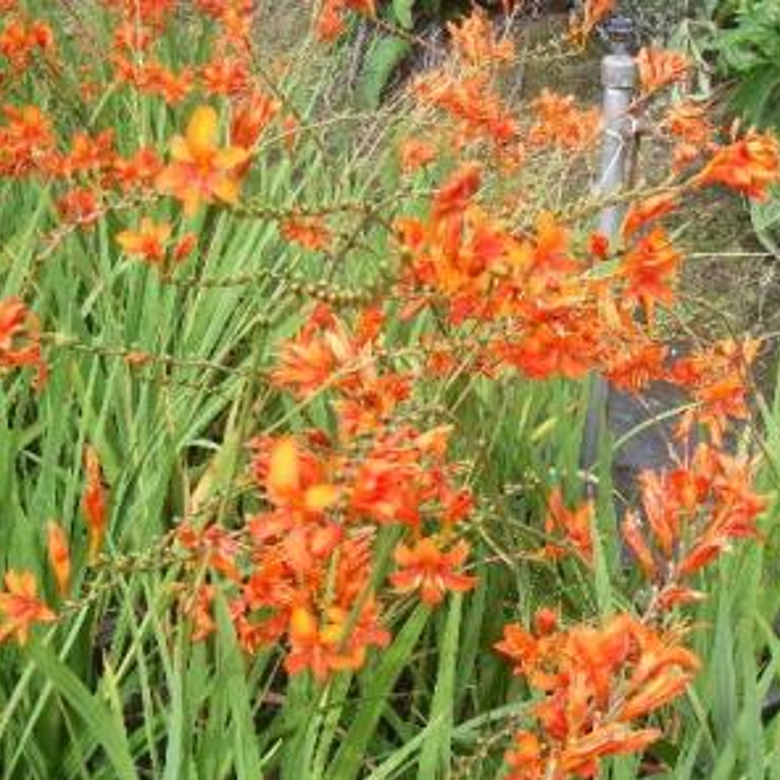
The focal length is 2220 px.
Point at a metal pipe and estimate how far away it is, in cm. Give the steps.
Pixel: (612, 185)
Edge pixels: (591, 491), (623, 17)
Span in pixels = sqrt((623 - 591)^2 + (491 - 17)^2) = 475 px
True span: about 32.2 cm
Depth = focal length * true span / span in pixels = 2220 * 32.2 / 475 = 150.5 cm
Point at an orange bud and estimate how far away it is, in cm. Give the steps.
Pixel: (93, 501)
Edge pixels: (90, 446), (96, 557)
Span in pixels = sqrt((96 - 90)^2 + (557 - 446)^2) = 111 px
True span: about 5.1 cm
Depth = focal length * true span / span in pixels = 2220 * 5.1 / 111 = 102.0 cm
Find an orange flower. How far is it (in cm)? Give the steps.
Pixel: (588, 694)
Edge pixels: (507, 776), (662, 636)
Span in pixels = sqrt((662 - 507)^2 + (776 - 636)^2) = 209 px
True span: about 8.7 cm
Depth = focal length * true span / span in pixels = 2220 * 8.7 / 209 = 92.4 cm
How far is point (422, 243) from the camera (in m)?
0.968
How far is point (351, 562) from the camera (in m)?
0.975
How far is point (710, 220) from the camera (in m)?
2.395
